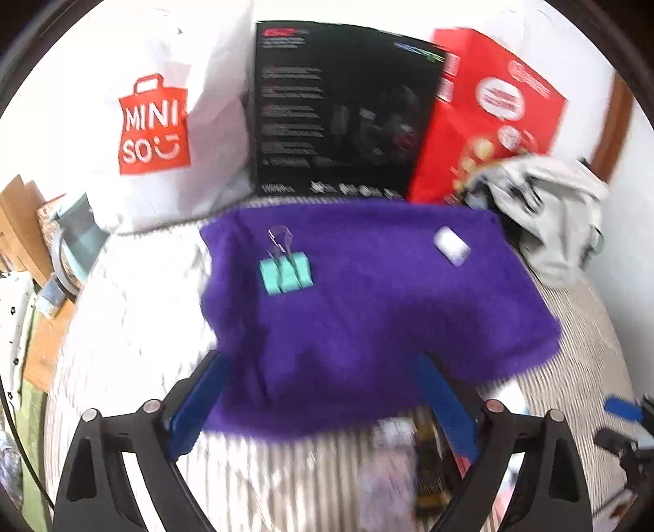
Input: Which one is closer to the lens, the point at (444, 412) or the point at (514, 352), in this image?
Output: point at (444, 412)
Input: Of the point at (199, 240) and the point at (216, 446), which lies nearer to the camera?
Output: point at (216, 446)
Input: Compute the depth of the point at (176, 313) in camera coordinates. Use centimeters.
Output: 20.6
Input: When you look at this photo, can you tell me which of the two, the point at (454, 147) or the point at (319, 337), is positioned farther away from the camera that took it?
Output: point at (454, 147)
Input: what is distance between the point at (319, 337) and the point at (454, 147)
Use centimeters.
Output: 27.2
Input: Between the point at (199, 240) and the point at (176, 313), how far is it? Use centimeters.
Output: 9.9
